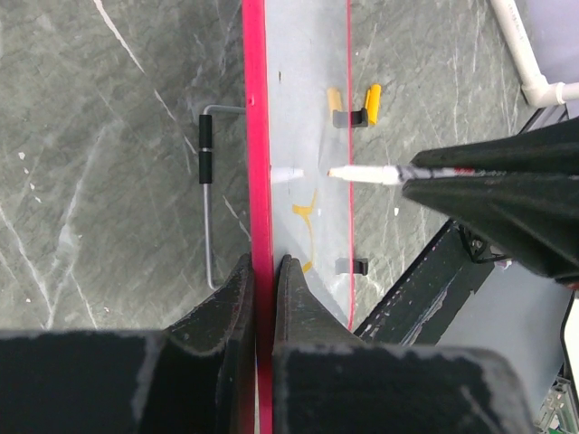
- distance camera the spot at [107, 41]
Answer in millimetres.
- 272 mm
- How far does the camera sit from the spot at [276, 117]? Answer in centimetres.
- 12.8 cm
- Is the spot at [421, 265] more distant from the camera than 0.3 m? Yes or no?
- yes
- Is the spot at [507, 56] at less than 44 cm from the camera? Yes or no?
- no
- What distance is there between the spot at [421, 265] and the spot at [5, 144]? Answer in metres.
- 0.441 m
